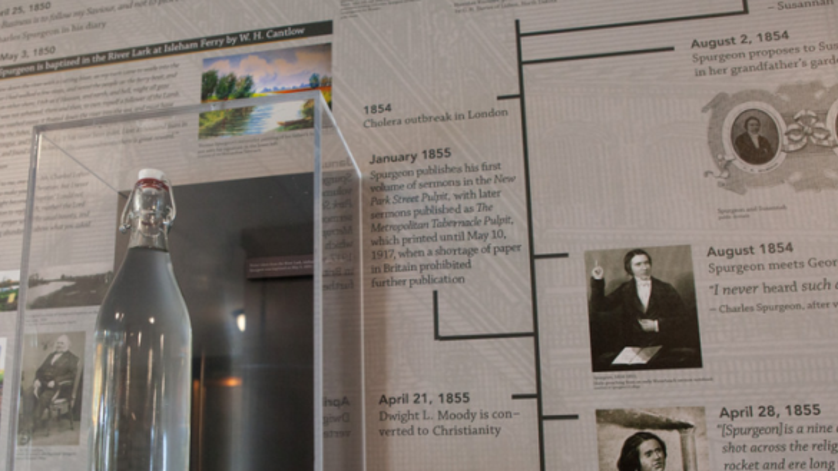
The image puts the glass display case located at (242, 340) at a depth of 34.1 inches.
A string stretched from the glass display case located at (242, 340) to the photo of river scene located at (264, 85) would measure 11.4 inches.
Pixel (275, 136) and pixel (292, 53) are 7.6 inches apart.
The photo of river scene located at (264, 85) sits 39.0 inches from the camera.
Depth comparison of pixel (275, 136) and pixel (222, 55): the farther is pixel (222, 55).
